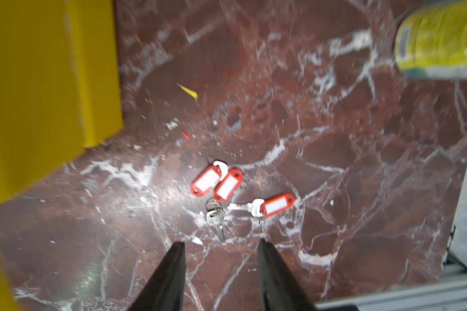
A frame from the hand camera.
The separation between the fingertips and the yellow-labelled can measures 265 mm.
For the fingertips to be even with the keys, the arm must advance 142 mm.
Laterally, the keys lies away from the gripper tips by 8 mm right.
